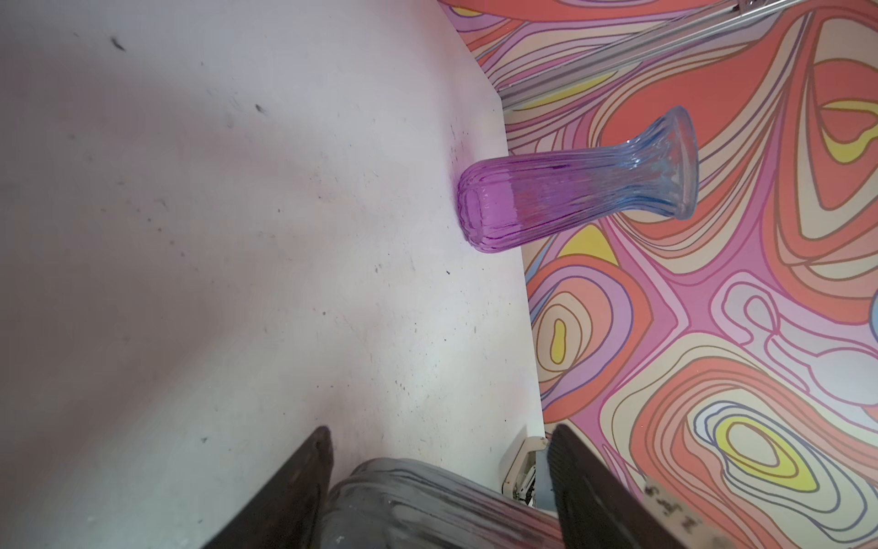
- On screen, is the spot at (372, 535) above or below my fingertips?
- The spot at (372, 535) appears below the fingertips in the picture.
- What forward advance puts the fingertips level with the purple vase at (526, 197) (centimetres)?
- Around 27.1cm to go.
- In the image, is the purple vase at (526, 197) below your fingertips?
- No.
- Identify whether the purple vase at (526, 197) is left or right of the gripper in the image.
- It's right for the purple vase at (526, 197).
